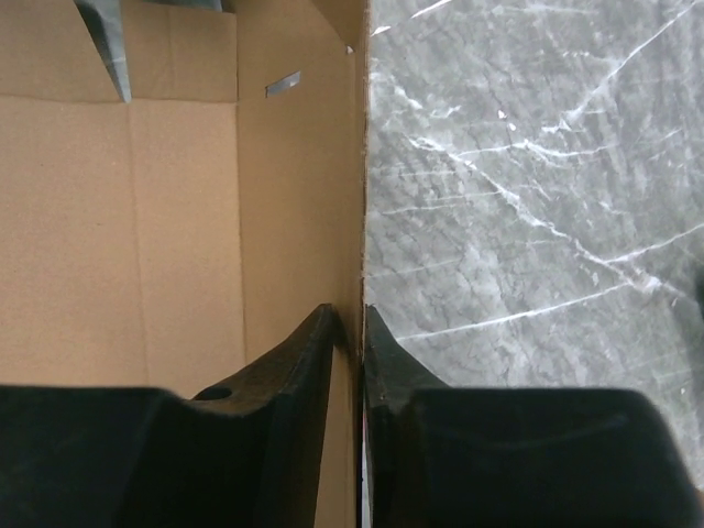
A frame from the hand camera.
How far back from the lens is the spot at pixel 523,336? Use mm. 282 millimetres
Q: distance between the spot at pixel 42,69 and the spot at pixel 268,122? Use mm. 95 millimetres
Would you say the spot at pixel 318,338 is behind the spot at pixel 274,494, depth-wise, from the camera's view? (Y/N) Y
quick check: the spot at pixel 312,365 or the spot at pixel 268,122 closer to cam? the spot at pixel 312,365
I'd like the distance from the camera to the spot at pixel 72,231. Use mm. 184 millimetres
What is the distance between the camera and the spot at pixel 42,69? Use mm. 173 millimetres
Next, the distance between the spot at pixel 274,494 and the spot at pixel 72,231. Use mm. 163 millimetres
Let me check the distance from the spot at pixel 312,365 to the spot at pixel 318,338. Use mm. 14 millimetres
